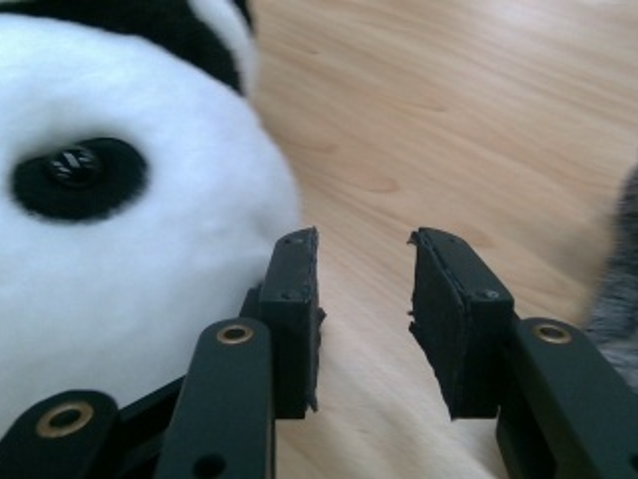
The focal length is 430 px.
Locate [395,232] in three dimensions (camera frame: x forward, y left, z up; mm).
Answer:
(190, -34, 3)

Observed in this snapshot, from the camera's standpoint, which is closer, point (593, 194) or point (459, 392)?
point (459, 392)

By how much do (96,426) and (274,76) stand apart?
24.9 cm

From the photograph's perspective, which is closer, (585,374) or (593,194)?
(585,374)

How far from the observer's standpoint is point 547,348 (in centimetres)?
6.5

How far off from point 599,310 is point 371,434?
0.289 ft

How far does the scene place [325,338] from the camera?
0.536ft

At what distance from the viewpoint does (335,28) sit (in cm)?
29.8

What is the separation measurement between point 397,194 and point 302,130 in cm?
6.9

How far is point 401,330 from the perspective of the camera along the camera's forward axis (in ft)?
0.532

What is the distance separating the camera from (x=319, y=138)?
9.13 inches

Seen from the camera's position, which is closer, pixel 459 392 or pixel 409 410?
pixel 459 392

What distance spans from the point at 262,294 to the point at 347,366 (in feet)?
0.295

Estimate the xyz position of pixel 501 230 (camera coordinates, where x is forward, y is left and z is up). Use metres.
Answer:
(0.184, -0.079, 0.004)

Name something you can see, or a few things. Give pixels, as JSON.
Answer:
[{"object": "white cheek", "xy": [110, 260]}]

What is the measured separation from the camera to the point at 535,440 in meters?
0.066

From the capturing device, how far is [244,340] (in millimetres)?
69

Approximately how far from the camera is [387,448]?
0.139m
